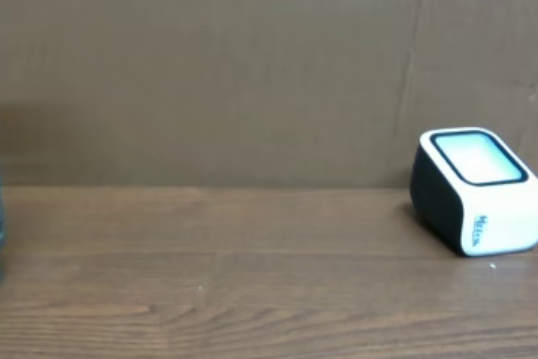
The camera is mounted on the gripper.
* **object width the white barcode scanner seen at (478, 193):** 10.4 centimetres
